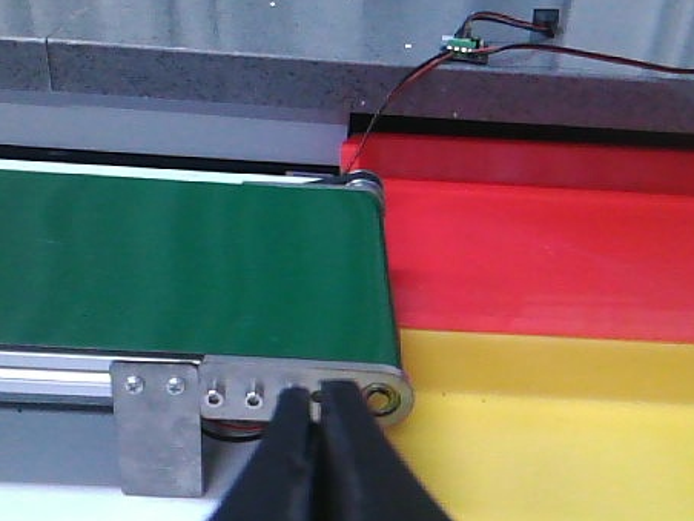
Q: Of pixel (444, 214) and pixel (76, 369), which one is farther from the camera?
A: pixel (444, 214)
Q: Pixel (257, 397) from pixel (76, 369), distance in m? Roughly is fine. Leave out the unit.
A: 0.07
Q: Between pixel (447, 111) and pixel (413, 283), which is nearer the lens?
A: pixel (413, 283)
